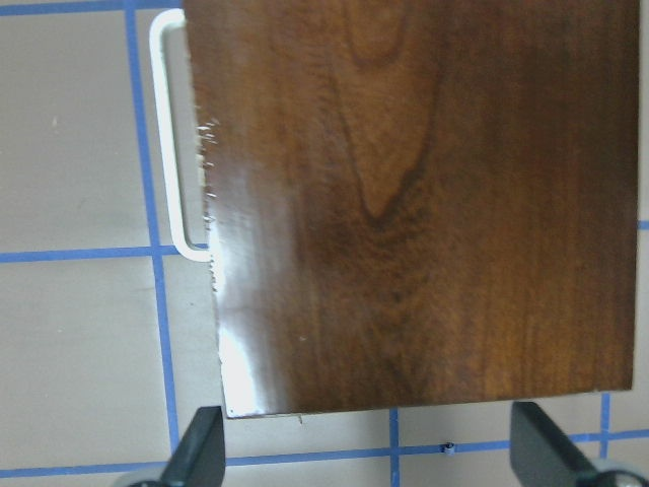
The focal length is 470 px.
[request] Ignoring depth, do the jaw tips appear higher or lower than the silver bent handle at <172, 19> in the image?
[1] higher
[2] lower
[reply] 2
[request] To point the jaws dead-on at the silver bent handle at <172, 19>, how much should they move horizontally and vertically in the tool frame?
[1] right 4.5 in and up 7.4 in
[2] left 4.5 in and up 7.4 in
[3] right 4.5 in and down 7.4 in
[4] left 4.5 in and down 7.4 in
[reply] 2
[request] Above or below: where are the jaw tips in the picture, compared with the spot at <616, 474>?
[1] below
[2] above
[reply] 2
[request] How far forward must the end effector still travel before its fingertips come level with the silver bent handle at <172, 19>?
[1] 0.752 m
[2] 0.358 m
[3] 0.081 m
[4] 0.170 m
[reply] 4
